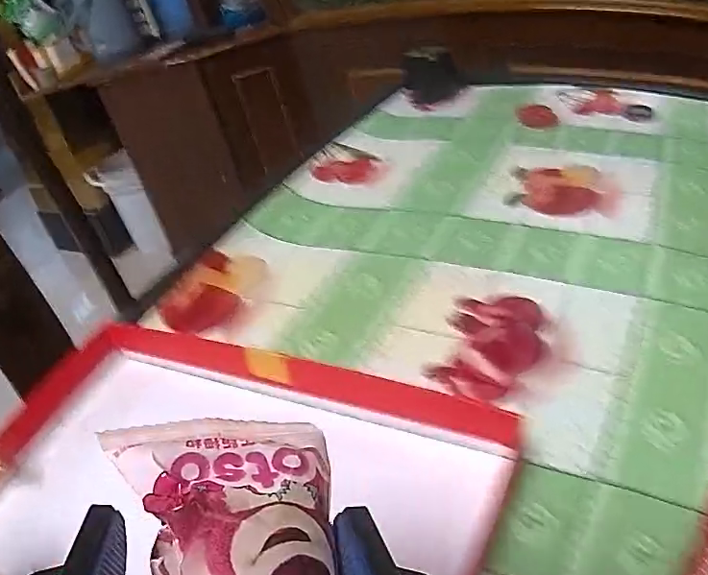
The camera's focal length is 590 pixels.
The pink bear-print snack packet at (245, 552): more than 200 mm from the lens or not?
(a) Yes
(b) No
(b) No
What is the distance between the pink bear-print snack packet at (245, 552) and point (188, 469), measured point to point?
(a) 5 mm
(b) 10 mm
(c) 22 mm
(c) 22 mm
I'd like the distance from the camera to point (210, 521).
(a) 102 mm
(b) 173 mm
(a) 102 mm
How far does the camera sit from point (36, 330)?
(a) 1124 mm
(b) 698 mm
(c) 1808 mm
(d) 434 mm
(b) 698 mm
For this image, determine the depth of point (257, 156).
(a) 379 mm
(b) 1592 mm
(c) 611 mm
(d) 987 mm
(b) 1592 mm
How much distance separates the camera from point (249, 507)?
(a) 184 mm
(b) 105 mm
(b) 105 mm
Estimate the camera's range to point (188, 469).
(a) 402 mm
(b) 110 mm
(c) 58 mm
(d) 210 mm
(b) 110 mm
